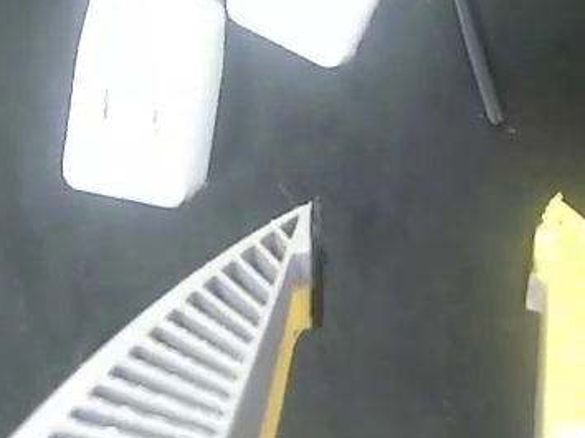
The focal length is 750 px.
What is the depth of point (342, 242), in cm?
18.3
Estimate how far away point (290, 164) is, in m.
0.18
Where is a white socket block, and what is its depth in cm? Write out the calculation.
Location: (146, 83)
Opposite edges: (75, 68), (219, 89)
Size in the image = √((219 - 75)² + (89 - 68)²) = 146 px
Real size ≈ 3.1 cm
Depth = focal length × real size / size in the image = 750 × 3.1 / 146 = 15.9 cm
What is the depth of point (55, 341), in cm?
19.6
